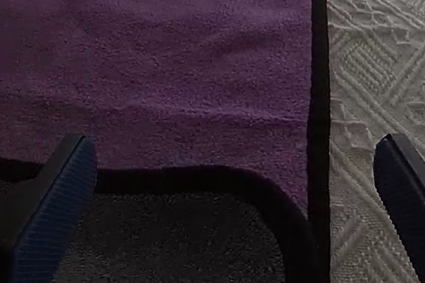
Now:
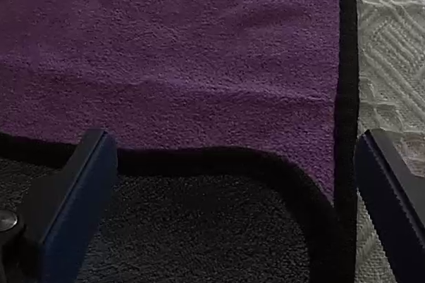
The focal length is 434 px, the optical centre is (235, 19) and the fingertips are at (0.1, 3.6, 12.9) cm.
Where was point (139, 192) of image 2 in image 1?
[126, 209]
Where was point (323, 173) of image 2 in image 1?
[296, 188]
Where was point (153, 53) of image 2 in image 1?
[136, 80]
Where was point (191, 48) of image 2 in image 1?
[172, 74]
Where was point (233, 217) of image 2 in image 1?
[213, 229]
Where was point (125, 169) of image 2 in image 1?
[112, 187]
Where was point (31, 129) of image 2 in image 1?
[23, 152]
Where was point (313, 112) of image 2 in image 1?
[287, 132]
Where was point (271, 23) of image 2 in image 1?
[247, 49]
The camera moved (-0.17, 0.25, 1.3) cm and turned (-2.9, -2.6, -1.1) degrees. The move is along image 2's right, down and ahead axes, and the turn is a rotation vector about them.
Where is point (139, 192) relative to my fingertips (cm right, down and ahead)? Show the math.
Same point in image 1: (126, 209)
Lens distortion: too large to triangulate
Depth: about 13.7 cm
Right of the camera: about -3.3 cm
Down from the camera: about 5.9 cm
Offset = (right, down, depth) - fingertips = (-3.3, 5.9, 13.7) - (0.1, 3.6, 12.9) = (-3.4, 2.3, 0.8) cm
If I closed now, would that point be between the fingertips? no
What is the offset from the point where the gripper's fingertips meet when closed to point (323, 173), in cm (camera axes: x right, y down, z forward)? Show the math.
Same point in image 1: (296, 188)
Lens distortion: too large to triangulate
Depth: about 14.4 cm
Right of the camera: about 3.1 cm
Down from the camera: about 5.4 cm
Offset = (right, down, depth) - fingertips = (3.1, 5.4, 14.4) - (0.1, 3.6, 12.9) = (3.0, 1.8, 1.5) cm
If I closed now, would that point be between the fingertips? no
